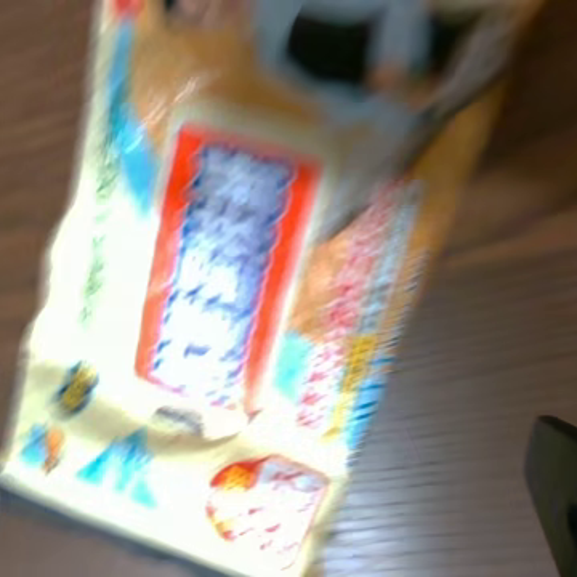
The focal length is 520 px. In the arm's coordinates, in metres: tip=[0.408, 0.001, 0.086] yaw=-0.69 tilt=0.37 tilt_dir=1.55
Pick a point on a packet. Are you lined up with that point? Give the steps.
Packet: pixel (290, 112)
Spot straight below the gripper: (296, 375)
Gap right in the picture: about -0.001 m
Gap up in the picture: about 0.074 m
Picture right, in the arm's axes = (cos(yaw), sin(yaw)) = (cos(-0.69), sin(-0.69)) = (0.771, -0.637)
Picture up, in the arm's axes = (-sin(yaw), cos(yaw)) = (0.637, 0.771)
Move = gap right * picture right + gap up * picture up = -0.001 * (0.771, -0.637) + 0.074 * (0.637, 0.771) = (0.046, 0.058) m
New position = tip + move = (0.408, 0.001) + (0.046, 0.058) = (0.454, 0.059) m
Length of the move = sqrt(0.046^2 + 0.058^2) = 0.074 m
Lined up (within 0.02 m)? 0.074 >= 0.02, so no
